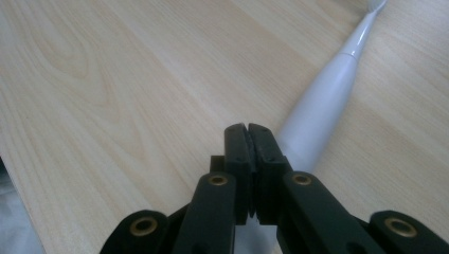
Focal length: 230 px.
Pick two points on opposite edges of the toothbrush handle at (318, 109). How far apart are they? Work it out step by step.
Actual size ≈ 2.5 cm
Edge pixels: (300, 100), (337, 120)
Size in pixels = √((337 - 300)² + (120 - 100)²) = 42 px
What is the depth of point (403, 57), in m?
0.166
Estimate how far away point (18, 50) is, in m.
0.168
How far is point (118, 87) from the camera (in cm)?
15.5
